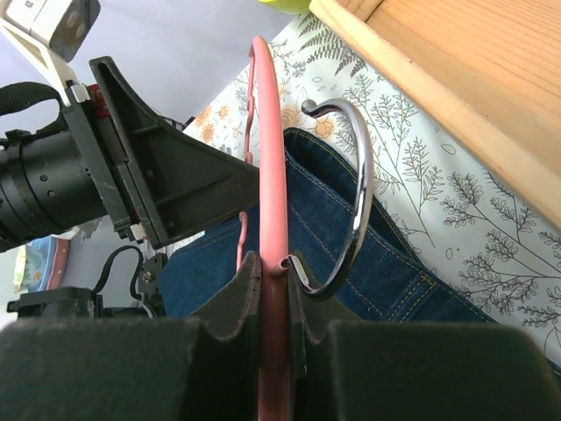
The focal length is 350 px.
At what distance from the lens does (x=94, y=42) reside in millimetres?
415

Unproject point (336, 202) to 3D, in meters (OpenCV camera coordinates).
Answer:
(0.036, -0.008, 0.227)

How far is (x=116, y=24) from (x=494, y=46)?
39.4 cm

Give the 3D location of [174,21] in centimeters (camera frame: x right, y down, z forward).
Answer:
(-12.6, -23.0, 40.7)

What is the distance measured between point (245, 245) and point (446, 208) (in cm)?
16.5

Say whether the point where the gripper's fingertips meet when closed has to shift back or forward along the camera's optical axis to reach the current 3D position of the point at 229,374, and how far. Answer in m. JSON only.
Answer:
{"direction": "back", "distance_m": 0.098}

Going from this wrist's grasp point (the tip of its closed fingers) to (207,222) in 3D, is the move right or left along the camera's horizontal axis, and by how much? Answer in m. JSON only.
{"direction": "left", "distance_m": 0.041}

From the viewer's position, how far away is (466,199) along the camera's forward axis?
8.38 inches

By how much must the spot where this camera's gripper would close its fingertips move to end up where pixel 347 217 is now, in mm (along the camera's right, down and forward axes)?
(44, -17, 72)

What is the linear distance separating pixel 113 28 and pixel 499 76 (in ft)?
1.34

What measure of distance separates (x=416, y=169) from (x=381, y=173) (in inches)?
1.06

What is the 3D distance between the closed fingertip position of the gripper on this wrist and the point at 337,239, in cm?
8.8

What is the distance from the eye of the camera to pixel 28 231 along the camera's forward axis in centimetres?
19.7

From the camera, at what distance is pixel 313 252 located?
252 millimetres

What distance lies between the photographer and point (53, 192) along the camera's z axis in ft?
0.63

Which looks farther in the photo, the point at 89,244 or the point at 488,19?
the point at 89,244

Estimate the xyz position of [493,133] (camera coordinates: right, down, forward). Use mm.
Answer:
(100, -38, 161)

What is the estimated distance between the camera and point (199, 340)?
0.04 meters

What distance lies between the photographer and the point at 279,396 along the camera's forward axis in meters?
0.11

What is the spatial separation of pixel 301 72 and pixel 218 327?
322 millimetres

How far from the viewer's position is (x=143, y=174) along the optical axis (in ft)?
0.59

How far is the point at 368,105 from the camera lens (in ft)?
0.92

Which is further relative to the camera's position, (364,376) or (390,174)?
(390,174)

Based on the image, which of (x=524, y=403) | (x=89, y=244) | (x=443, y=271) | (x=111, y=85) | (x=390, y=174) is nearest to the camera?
(x=524, y=403)

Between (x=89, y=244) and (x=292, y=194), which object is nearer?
(x=292, y=194)

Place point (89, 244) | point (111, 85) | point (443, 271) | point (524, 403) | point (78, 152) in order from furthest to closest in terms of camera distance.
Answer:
point (89, 244) > point (443, 271) > point (78, 152) > point (111, 85) > point (524, 403)

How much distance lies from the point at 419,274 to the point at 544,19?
16.4cm
